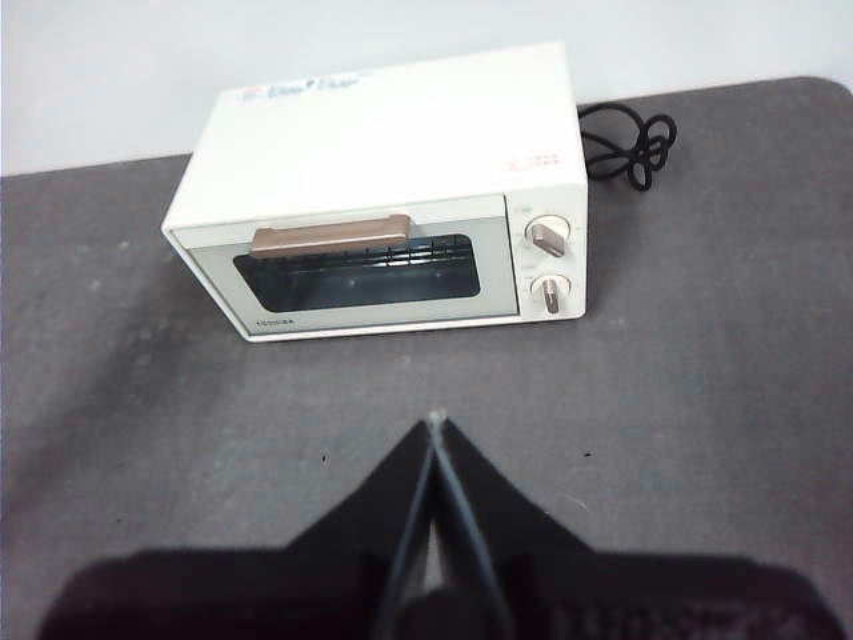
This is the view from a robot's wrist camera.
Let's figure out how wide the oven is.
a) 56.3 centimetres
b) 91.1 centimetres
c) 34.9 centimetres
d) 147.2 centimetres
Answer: c) 34.9 centimetres
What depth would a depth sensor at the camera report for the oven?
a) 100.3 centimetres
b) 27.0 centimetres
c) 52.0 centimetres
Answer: c) 52.0 centimetres
